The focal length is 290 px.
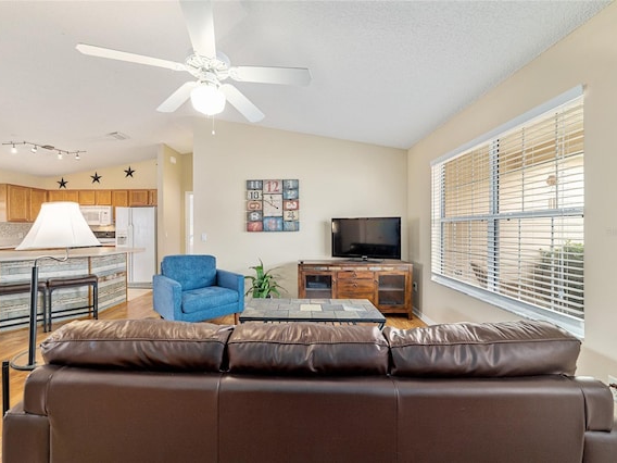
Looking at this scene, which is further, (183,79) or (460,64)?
(183,79)

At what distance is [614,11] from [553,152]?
0.74 metres

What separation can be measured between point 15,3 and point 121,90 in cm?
127

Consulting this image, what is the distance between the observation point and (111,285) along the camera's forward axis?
13.9ft

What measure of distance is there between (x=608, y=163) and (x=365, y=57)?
1.65m

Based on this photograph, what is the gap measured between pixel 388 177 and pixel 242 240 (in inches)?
95.2

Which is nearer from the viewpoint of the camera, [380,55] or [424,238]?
[380,55]

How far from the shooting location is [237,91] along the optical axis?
2.12 m

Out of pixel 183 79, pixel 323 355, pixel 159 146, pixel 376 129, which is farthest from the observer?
pixel 159 146

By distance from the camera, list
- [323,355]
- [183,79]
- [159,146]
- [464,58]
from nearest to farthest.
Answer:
[323,355]
[464,58]
[183,79]
[159,146]

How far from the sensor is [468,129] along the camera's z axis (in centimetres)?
281

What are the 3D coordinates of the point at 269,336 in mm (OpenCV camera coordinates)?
(-130, 349, 945)

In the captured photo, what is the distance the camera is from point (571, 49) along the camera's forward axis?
1747 mm

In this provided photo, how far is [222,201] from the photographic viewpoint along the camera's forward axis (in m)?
4.36

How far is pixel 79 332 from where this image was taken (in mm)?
939

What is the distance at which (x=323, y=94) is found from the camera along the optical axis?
297cm

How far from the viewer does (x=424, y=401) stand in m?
0.84

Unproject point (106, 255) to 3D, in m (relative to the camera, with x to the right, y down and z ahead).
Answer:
(-2.97, 0.36, 4.08)

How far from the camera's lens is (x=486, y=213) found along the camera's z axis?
104 inches

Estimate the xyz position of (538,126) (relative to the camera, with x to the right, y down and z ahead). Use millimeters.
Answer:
(1616, -740, 2083)

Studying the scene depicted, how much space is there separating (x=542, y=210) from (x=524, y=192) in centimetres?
23

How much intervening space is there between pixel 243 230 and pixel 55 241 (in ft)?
9.87

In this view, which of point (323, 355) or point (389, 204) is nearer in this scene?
point (323, 355)
